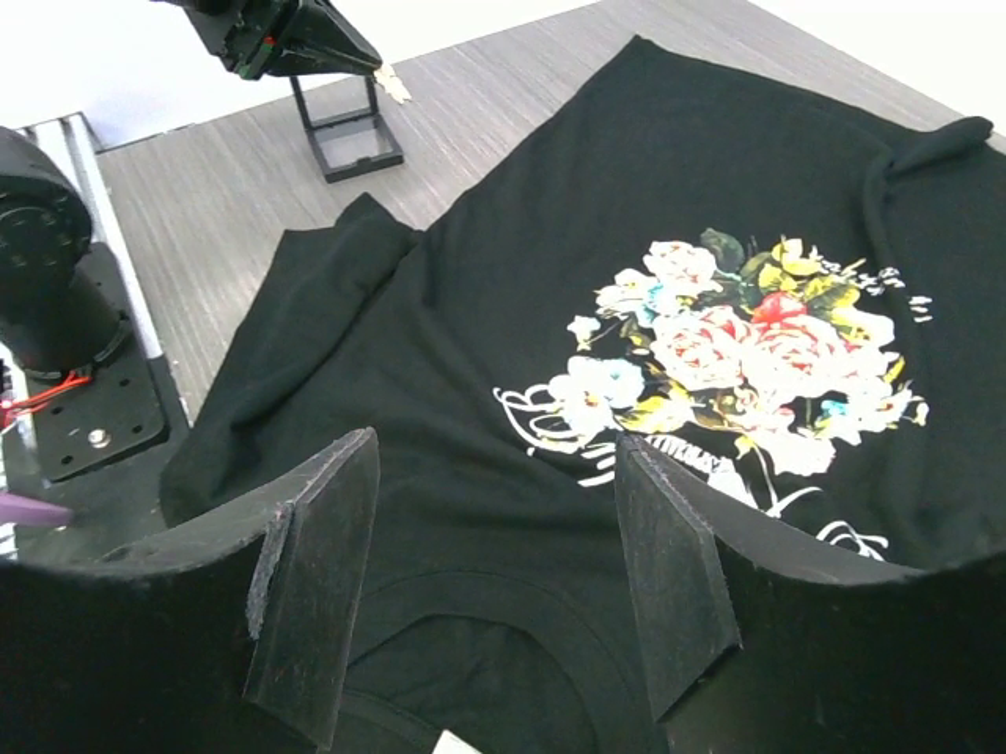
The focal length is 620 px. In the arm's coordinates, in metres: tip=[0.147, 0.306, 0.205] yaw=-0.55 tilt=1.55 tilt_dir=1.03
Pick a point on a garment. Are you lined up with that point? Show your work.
Garment: at (725, 266)
Going straight down, the gripper lands at: (510, 653)
Gap right in the picture ≈ 0.156 m
Gap up in the picture ≈ 0.264 m
Picture right, in the arm's axes = (cos(yaw), sin(yaw)) = (cos(-0.55), sin(-0.55)) = (0.853, -0.523)
Picture up, in the arm's axes = (-sin(yaw), cos(yaw)) = (0.523, 0.853)
Move = gap right · picture right + gap up · picture up = 0.156 · (0.853, -0.523) + 0.264 · (0.523, 0.853) = (0.271, 0.144) m
Target = tip + move = (0.147, 0.306) + (0.271, 0.144) = (0.418, 0.450) m
Distance to move = √(0.271² + 0.144²) = 0.307 m
Lined up (within 0.02 m)? 0.307 ≥ 0.02, so no
